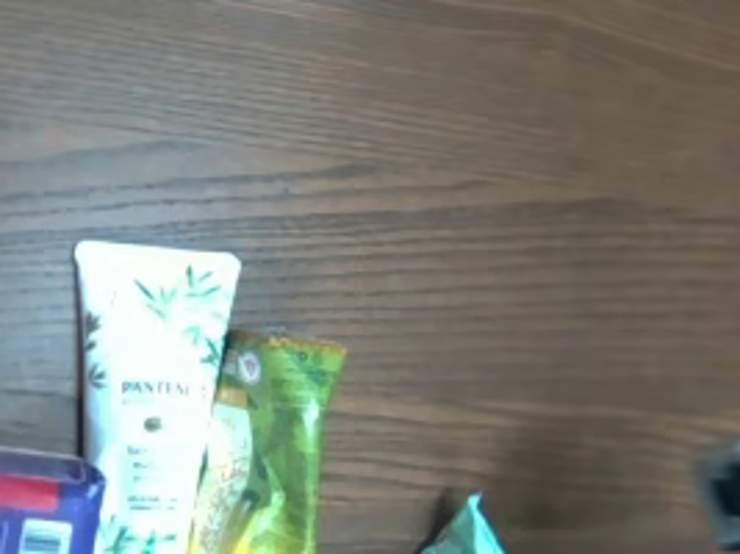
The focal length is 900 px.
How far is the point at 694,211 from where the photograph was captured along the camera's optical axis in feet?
1.897

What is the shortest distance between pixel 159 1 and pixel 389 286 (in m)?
0.186

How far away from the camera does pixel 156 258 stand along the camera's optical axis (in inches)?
16.18

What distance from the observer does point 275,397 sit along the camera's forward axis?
1.256 feet

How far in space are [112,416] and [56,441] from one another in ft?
0.120

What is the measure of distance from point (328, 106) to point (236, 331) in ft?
0.439

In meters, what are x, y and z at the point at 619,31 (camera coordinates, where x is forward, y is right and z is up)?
(0.566, 0.144, 0.145)

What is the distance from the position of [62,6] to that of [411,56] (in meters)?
0.188

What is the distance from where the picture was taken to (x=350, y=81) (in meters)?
0.481

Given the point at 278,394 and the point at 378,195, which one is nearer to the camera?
the point at 278,394

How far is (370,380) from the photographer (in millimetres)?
468

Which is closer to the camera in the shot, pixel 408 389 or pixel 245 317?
pixel 245 317

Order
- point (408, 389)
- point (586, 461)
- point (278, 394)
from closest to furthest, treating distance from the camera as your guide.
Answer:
point (278, 394)
point (408, 389)
point (586, 461)

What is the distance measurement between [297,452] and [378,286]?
12.4 cm

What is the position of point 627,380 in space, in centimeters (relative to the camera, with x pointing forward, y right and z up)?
(54.2, 14.4, -6.0)

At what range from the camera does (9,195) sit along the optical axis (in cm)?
39.4

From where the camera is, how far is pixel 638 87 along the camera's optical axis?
56.9cm

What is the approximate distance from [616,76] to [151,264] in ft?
1.016

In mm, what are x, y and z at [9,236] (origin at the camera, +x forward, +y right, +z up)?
(392, -165, 19)

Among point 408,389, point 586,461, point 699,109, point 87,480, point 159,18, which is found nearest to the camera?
point 87,480

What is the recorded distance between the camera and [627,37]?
56.9 centimetres

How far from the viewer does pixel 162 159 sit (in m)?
0.430

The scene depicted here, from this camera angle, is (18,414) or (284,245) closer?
(18,414)
